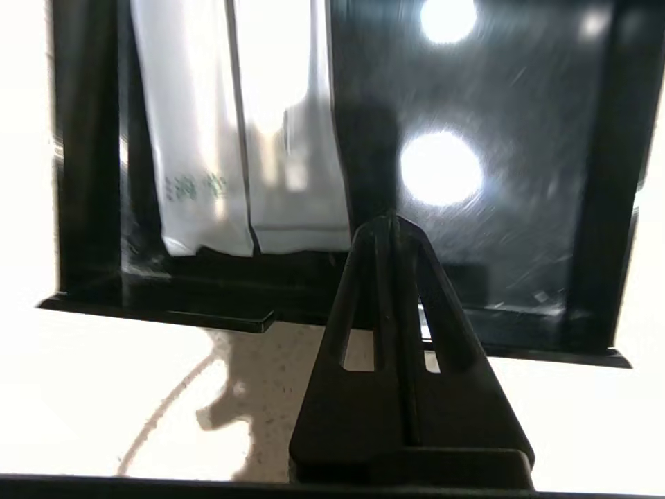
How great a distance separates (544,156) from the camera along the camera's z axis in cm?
18.5

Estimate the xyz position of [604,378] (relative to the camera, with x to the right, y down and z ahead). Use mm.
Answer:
(121, 57, 195)

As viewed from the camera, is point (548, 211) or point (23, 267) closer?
point (548, 211)

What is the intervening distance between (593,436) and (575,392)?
0.87 inches

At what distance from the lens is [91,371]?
225 millimetres

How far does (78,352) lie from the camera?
226 millimetres

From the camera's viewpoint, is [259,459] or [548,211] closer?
[548,211]

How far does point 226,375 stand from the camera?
0.214 meters

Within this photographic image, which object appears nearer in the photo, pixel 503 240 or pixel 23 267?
pixel 503 240

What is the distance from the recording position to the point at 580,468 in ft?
0.655

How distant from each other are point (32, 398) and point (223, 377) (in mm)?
101

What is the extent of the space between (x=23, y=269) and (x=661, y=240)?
29.5 cm

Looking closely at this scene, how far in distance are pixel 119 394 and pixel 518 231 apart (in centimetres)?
20.2

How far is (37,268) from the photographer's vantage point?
22.4 cm

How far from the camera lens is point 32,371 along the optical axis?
0.230 meters

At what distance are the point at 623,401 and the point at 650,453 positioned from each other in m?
0.028

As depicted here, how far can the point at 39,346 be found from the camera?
229 mm

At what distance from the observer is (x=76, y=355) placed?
0.741ft

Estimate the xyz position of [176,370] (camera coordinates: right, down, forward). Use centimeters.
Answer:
(-7.5, 5.8, 21.8)

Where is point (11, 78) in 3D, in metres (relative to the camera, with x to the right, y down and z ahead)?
(-0.150, -0.080, 0.217)

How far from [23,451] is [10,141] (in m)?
0.155
